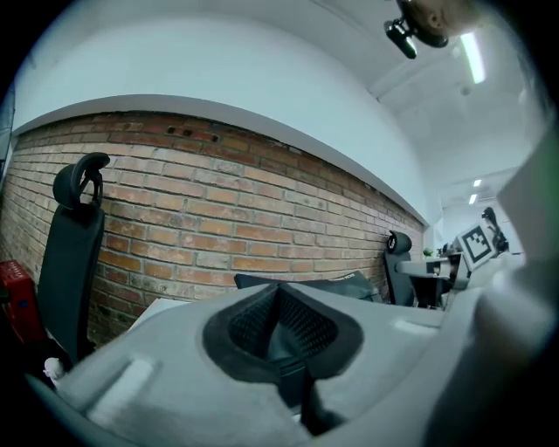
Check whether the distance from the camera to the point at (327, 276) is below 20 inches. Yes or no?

no

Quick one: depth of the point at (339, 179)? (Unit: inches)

27.6 inches

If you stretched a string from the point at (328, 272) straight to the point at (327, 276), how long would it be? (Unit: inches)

0.7 inches

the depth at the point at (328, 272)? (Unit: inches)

23.9 inches

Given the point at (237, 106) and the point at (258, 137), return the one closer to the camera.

the point at (237, 106)

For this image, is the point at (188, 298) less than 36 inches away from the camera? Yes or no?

yes

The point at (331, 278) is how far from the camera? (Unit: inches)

24.0 inches

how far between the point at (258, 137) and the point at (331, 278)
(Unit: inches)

29.8 inches

